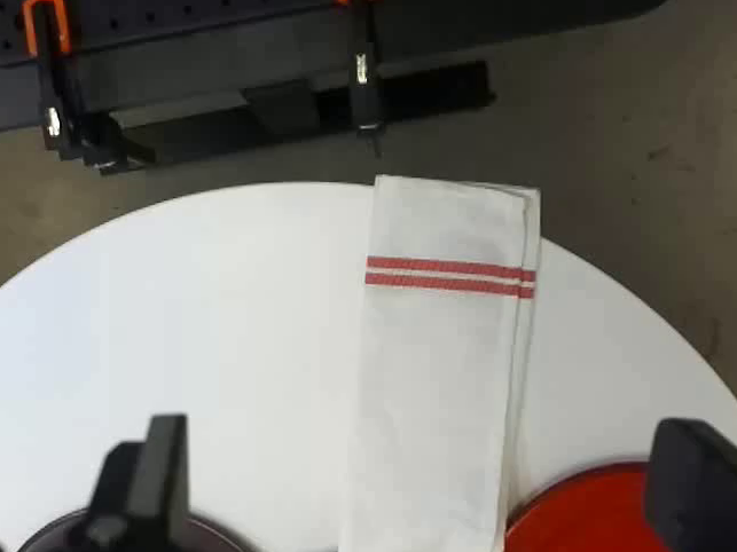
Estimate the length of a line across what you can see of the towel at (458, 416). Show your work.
True size ~ 14.1 cm
Edges: (355, 406), (517, 423)
Apparent size = sqrt((517 - 355)**2 + (423 - 406)**2) = 163 px
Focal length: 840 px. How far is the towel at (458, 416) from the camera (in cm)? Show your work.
Depth = focal length * true size / apparent size = 840 * 14.1 / 163 = 72.7 cm
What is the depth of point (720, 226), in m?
1.39
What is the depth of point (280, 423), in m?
0.76
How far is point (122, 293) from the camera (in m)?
0.76
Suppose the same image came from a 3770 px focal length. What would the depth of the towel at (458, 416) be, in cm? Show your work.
Depth = focal length * true size / apparent size = 3770 * 14.1 / 163 = 326.1 cm
